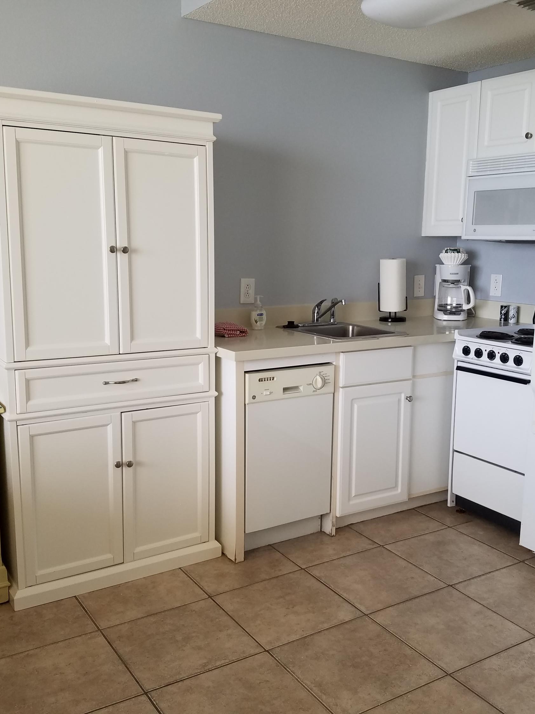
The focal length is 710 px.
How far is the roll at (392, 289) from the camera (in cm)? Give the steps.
Opposite edges: (392, 259), (392, 312)
Real span ≈ 30.1 cm
Span in the image = 312 - 259 = 53 px
Depth = focal length · real span / span in the image = 710 · 30.1 / 53 = 403.2 cm
